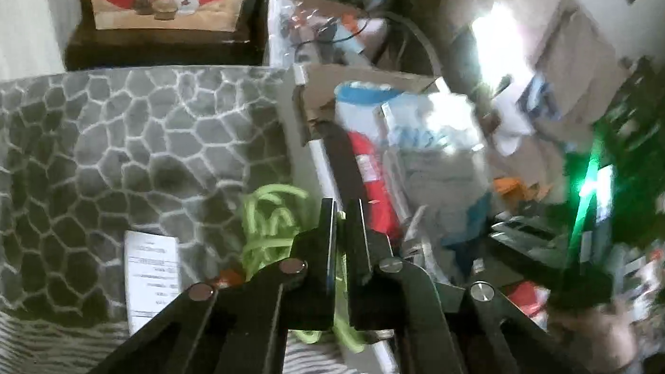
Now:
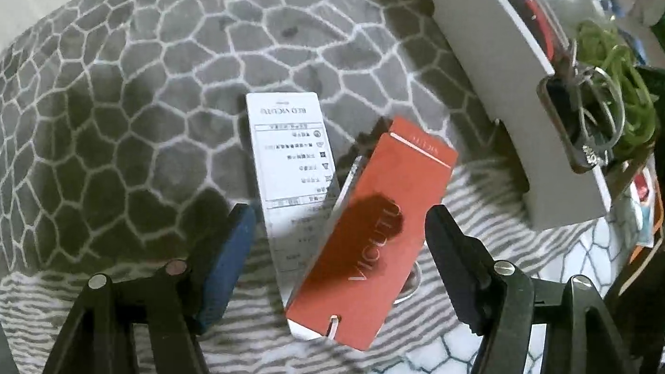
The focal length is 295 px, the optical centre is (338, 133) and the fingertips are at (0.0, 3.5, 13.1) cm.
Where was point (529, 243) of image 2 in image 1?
out of view
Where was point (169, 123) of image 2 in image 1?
[76, 234]
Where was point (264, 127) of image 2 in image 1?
[134, 259]
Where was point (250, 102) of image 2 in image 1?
[127, 237]
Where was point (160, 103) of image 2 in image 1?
[71, 216]
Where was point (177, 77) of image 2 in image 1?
[84, 199]
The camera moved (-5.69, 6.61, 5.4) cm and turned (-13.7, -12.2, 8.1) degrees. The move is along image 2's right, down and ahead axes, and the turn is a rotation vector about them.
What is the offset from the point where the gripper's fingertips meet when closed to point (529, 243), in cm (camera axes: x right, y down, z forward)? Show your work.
In image 1: out of view, so can't triangulate
Estimated depth ≈ 14.7 cm
Right of the camera ≈ 11.9 cm
Down from the camera ≈ 6.9 cm
Offset = (right, down, depth) − fingertips = (11.9, 6.9, 14.7) − (0.0, 3.5, 13.1) = (11.9, 3.4, 1.6) cm
Between the fingers? no
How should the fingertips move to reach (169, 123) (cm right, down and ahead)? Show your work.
In image 1: (76, 234)
Lens distortion: too large to triangulate
Estimated depth ≈ 14.5 cm
Right of the camera ≈ -9.4 cm
Down from the camera ≈ -0.6 cm
Offset = (right, down, depth) − fingertips = (-9.4, -0.6, 14.5) − (0.0, 3.5, 13.1) = (-9.4, -4.1, 1.4) cm
Between the fingers? no
